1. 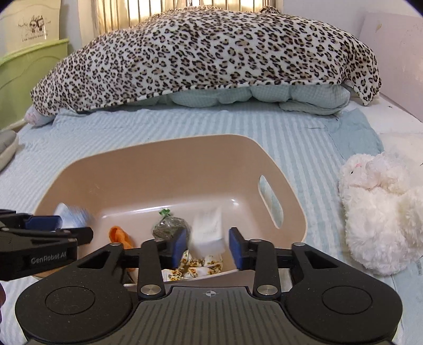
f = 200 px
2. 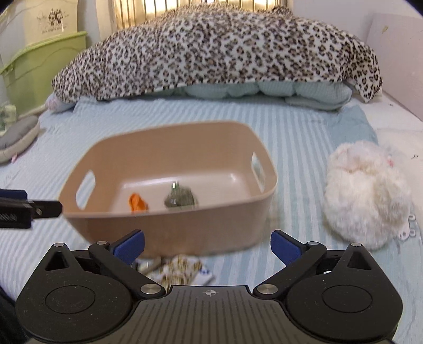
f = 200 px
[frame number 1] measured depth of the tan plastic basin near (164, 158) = 11.1in
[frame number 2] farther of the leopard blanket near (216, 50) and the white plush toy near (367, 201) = the leopard blanket
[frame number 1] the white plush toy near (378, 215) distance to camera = 7.2in
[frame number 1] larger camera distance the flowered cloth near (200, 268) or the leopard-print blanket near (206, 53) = the leopard-print blanket
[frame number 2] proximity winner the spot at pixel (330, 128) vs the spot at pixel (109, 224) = the spot at pixel (109, 224)
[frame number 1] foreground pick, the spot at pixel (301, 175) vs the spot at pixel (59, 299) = the spot at pixel (59, 299)
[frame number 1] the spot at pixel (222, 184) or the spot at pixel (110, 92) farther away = the spot at pixel (110, 92)
